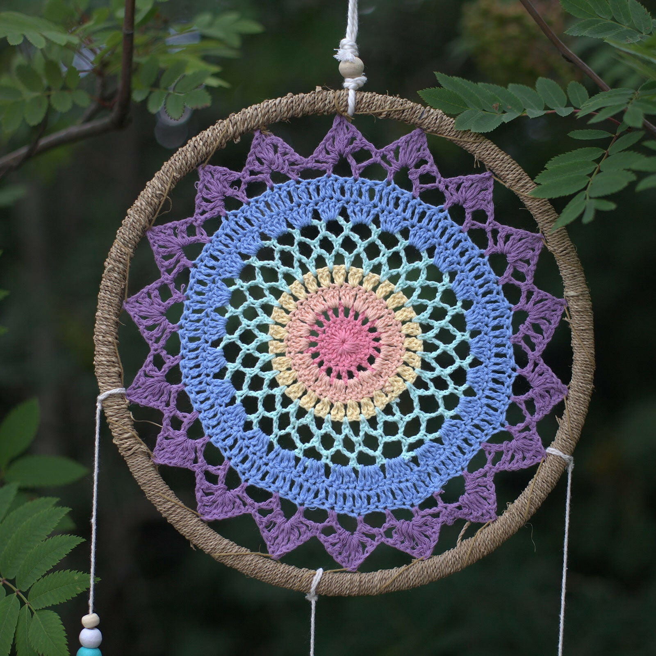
Please report the distance between the lens and the purple crochet border. Answer in a sentence.
The estimated depth of the purple crochet border from the camera is 604 millimeters.

How far does the camera sit from the crochet mandala doily? Answer in a sentence.
Seen from the camera, the crochet mandala doily lies at a depth of 608 millimeters.

In this picture, how far from the camera is the jute twine wrapping? Answer in a sentence.
From where the picture was taken, the jute twine wrapping is about 603 millimeters away.

Range to the white hanging string at (x=94, y=495)? Answer in a sentence.
From where the picture was taken, the white hanging string at (x=94, y=495) is about 617 millimeters away.

Are the camera and the blue crochet ring separated by more than 380 millimeters?
yes

